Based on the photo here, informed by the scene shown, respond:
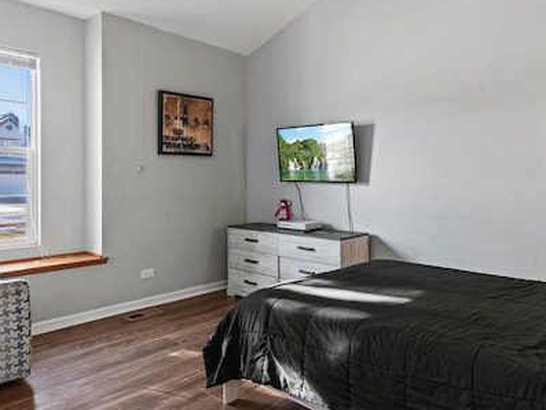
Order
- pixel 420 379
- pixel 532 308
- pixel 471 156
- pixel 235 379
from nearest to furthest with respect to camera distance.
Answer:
1. pixel 420 379
2. pixel 532 308
3. pixel 235 379
4. pixel 471 156

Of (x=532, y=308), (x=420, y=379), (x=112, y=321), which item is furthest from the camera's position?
(x=112, y=321)

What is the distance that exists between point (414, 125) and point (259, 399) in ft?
8.04

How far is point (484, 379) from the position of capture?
4.89 ft

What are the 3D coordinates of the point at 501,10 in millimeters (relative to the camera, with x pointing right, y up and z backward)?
(1687, 1436, -3119)

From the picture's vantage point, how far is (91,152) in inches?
160

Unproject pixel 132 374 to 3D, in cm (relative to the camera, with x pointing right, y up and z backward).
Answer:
(-86, -106, -284)

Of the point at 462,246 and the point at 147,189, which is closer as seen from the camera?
the point at 462,246

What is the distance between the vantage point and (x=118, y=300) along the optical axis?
162 inches

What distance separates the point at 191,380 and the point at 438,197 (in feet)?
7.52

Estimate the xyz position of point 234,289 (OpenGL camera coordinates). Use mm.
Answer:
(-383, -868, -4605)

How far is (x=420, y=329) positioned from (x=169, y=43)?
3689mm

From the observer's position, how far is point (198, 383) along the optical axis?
2.71 metres

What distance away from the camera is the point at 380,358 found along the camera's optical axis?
177 cm

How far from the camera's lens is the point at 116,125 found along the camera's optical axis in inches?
158

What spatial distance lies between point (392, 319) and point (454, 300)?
47 cm

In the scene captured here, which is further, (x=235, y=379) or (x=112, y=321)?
(x=112, y=321)

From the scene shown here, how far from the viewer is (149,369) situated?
291 centimetres

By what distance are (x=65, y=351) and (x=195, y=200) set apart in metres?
1.89

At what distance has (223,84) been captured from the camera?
484 cm

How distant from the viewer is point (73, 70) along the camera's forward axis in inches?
159

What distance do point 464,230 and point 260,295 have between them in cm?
188

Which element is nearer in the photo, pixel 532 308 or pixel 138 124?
pixel 532 308
